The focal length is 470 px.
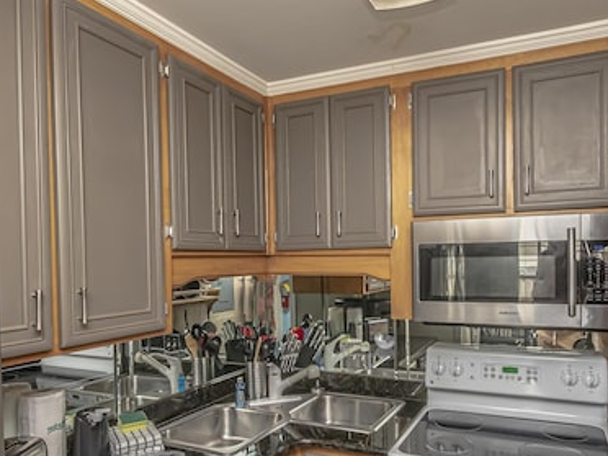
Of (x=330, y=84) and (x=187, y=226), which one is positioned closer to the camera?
(x=187, y=226)

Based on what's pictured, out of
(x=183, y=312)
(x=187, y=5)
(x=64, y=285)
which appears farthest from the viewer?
(x=183, y=312)

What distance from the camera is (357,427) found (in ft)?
5.84

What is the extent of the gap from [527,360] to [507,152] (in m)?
0.85

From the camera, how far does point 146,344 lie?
6.42 feet

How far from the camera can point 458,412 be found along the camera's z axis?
1.91 metres

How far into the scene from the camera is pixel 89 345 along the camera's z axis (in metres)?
1.46

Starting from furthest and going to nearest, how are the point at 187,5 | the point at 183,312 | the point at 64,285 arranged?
the point at 183,312 → the point at 187,5 → the point at 64,285

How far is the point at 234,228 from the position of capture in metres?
2.12

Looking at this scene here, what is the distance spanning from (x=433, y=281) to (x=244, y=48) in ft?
4.12

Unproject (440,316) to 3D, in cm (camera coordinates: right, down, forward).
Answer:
(57, 37, 187)

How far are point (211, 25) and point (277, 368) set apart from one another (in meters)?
1.52

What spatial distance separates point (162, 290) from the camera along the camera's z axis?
1745 millimetres

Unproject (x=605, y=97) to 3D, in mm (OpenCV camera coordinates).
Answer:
(1121, -483, 1666)

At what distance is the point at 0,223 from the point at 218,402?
1298 mm

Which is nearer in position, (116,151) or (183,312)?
(116,151)

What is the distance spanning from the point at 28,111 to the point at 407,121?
1.38 metres

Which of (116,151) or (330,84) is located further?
(330,84)

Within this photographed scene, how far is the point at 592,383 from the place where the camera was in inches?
65.9

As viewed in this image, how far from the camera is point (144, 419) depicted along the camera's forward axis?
1.70 metres

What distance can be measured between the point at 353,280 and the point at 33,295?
1.45 m

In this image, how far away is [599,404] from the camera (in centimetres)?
166

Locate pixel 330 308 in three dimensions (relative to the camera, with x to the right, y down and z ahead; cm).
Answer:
(15, 44, 247)
